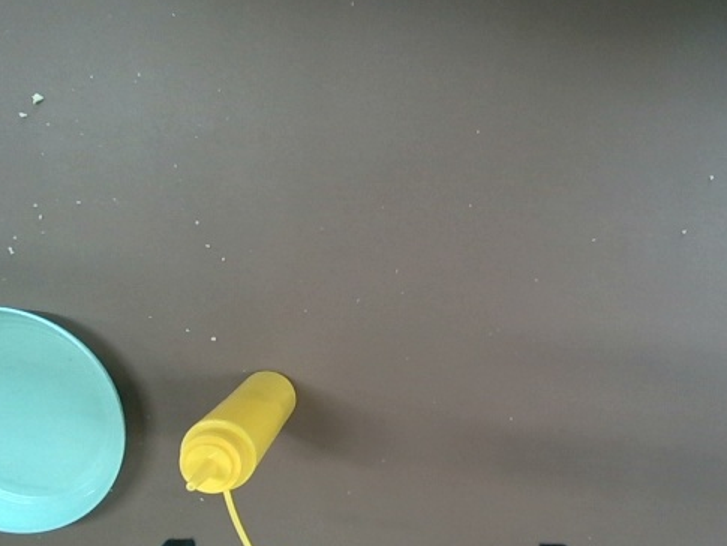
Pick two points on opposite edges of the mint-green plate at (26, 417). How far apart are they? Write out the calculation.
Physical span ~ 19.3 cm
Opposite edges: (26, 312), (26, 531)
Span in the image = 531 - 312 = 219 px
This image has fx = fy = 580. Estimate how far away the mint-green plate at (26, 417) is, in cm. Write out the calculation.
Distance = focal length * physical span / span in the image = 580 * 19.3 / 219 = 51.1 cm
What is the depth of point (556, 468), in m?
0.504
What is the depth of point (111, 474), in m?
0.489
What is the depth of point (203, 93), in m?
0.447
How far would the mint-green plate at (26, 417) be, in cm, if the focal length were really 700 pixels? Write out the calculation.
Distance = focal length * physical span / span in the image = 700 * 19.3 / 219 = 61.7 cm
